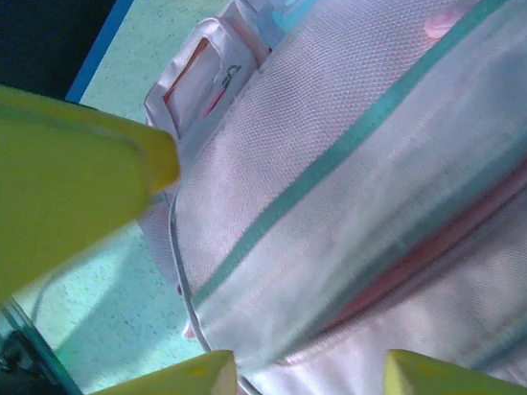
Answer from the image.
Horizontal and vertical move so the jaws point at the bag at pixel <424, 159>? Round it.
4 centimetres right and 4 centimetres up
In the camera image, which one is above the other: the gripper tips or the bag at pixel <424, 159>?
the bag at pixel <424, 159>
